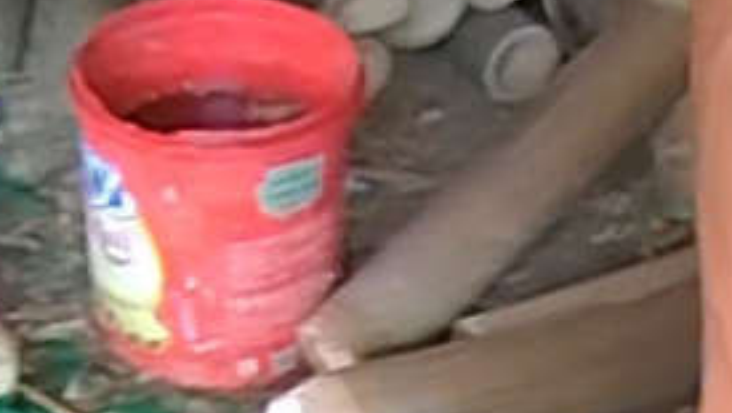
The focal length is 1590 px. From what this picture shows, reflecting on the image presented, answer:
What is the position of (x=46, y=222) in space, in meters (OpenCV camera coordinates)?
(-0.186, 0.010, 0.919)

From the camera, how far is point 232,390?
80.0cm

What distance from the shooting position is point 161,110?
839 millimetres

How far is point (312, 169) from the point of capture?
29.45 inches

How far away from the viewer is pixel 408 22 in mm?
1013

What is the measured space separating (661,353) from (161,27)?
0.294 meters

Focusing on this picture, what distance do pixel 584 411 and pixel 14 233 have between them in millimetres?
344

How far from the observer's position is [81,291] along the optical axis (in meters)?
0.864

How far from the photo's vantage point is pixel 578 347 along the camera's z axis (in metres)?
0.770

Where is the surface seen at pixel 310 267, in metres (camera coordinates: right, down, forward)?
(-0.028, 0.030, 0.790)

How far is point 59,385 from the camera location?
2.554 ft

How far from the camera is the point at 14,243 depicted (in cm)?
89.5

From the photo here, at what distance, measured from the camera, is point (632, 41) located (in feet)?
2.807

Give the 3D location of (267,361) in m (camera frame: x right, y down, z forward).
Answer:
(-0.050, 0.077, 0.803)

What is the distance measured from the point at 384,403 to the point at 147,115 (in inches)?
8.87
